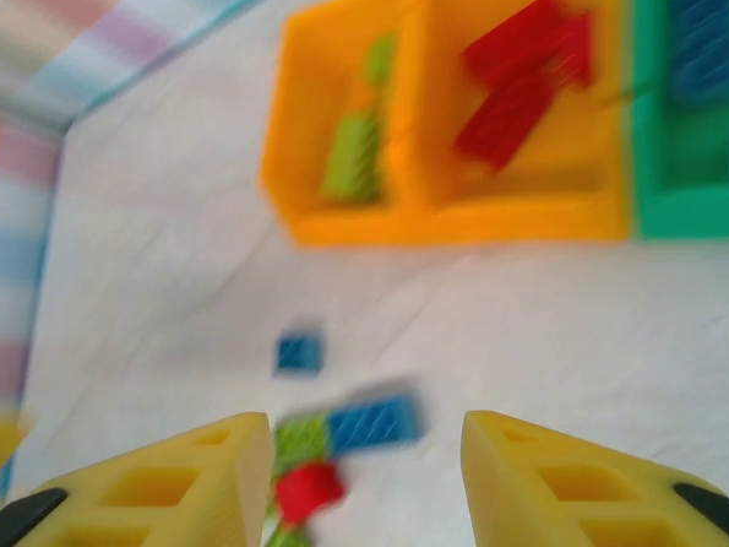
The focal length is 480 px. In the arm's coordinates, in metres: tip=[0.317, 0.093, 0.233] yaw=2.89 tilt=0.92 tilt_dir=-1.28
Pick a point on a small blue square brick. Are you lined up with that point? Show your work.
Small blue square brick: pixel (298, 350)
Going straight down, the gripper lands at: (587, 408)
Gap right in the picture ≈ -0.201 m
Gap up in the picture ≈ 0.043 m
Picture right, in the arm's axes = (cos(yaw), sin(yaw)) = (cos(2.89), sin(2.89)) = (-0.969, 0.249)
Picture up, in the arm's axes = (-sin(yaw), cos(yaw)) = (-0.249, -0.969)
Move = gap right × picture right + gap up × picture up = -0.201 × (-0.969, 0.249) + 0.043 × (-0.249, -0.969) = (0.184, -0.092) m
Goal = tip + move = (0.317, 0.093) + (0.184, -0.092) = (0.501, 0.001) m
Distance to move = √(0.184² + (-0.092)²) = 0.206 m
Lined up (within 0.02 m)? 0.206 ≥ 0.02, so no
